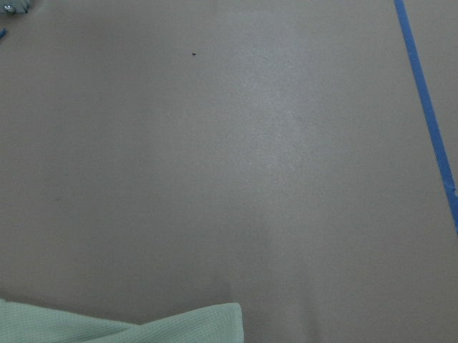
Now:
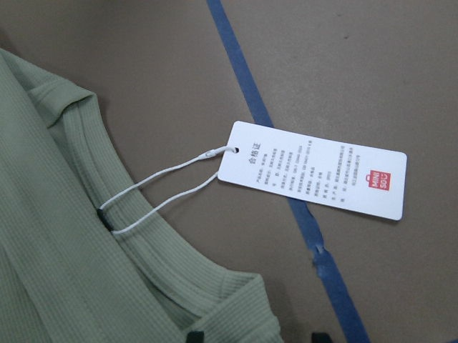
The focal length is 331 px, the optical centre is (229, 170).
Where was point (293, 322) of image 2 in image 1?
out of view
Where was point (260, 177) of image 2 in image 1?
out of view
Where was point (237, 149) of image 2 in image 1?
out of view
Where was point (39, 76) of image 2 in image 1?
out of view
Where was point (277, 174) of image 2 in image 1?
out of view
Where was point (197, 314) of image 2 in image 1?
out of view
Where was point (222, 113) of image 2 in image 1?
out of view
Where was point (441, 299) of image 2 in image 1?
out of view
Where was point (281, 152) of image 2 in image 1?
out of view
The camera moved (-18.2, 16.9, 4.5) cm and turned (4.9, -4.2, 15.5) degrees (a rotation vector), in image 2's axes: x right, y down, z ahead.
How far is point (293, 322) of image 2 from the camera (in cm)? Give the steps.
Same point in image 1: out of view, so can't triangulate
Depth: about 15.7 cm
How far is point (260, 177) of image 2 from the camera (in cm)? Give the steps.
Same point in image 1: out of view, so can't triangulate
Depth: about 18.9 cm
